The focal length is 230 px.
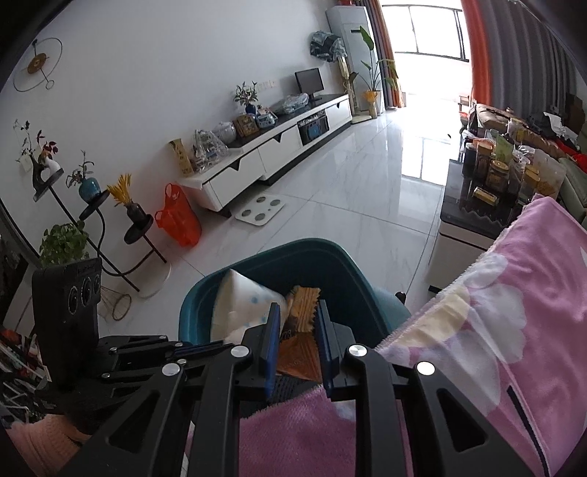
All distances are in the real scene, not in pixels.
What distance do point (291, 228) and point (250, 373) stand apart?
1262 mm

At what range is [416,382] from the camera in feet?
0.185

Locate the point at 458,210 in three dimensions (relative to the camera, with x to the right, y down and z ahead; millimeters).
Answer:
(523, -137, 571)

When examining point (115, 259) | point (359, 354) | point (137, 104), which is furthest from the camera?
point (115, 259)

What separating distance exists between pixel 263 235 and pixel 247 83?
1.357 m

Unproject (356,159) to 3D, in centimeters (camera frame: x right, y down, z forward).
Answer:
(51.5, -79.3, 173.6)

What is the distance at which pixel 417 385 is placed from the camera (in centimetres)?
5.5

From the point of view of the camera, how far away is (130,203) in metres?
1.048

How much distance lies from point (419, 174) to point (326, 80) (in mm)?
1831

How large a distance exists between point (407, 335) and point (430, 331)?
1.5 cm

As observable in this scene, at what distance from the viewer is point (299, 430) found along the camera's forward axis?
9.1cm

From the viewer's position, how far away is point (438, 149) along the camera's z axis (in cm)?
164.8

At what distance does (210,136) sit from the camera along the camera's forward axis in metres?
1.377

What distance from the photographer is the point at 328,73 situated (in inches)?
85.38

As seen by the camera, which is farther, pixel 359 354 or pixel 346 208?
pixel 346 208

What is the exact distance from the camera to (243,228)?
1440 millimetres

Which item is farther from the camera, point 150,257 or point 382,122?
point 382,122
